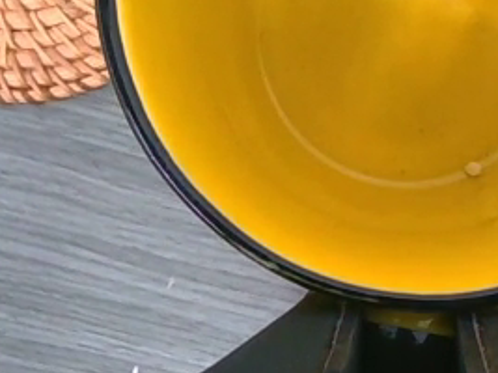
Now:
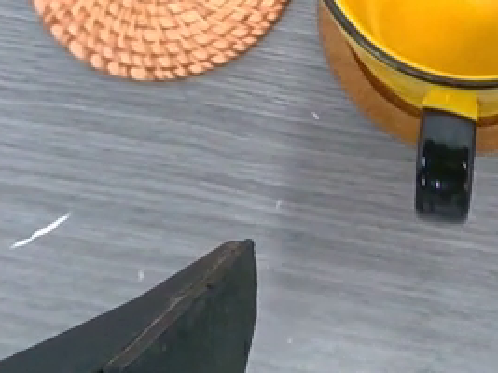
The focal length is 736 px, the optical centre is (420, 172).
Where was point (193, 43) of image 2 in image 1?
[55, 56]
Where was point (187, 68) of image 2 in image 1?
[46, 89]
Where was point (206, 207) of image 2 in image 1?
[70, 281]
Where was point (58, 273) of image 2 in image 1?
out of view
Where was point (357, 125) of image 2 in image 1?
hidden
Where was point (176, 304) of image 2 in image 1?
on the gripper
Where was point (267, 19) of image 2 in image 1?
hidden
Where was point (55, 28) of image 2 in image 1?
out of view
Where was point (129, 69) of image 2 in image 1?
out of view
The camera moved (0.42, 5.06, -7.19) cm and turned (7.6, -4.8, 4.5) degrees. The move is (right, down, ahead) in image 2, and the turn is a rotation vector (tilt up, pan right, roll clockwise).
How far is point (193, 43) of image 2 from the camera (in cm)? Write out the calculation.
Match in image 1: (55, 56)
Lens distortion: small
With the camera's turn undone = (55, 56) rotated by (-7.6, 4.8, -4.5) degrees = (128, 182)
Disparity in y = 182 - 43 = 139 px
Pixels from centre = 182 - 172 = 10 px
Depth = (focal length × move down - pixels from centre × move ahead) / disparity = (736 × 5.06 - 10 × (-7.19)) / 139 = (3724.16 - (-71.9)) / 139 = 3796.06 / 139 = 27.3 cm
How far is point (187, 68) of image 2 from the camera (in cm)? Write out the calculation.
Match in image 1: (46, 89)
Lens distortion: small
With the camera's turn undone = (46, 89) rotated by (-7.6, 4.8, -4.5) degrees = (120, 214)
Disparity in y = 214 - 68 = 146 px
Pixels from centre = 214 - 172 = 42 px
Depth = (focal length × move down - pixels from centre × move ahead) / disparity = (736 × 5.06 - 42 × (-7.19)) / 146 = (3724.16 - (-301.98)) / 146 = 4026.14 / 146 = 27.6 cm
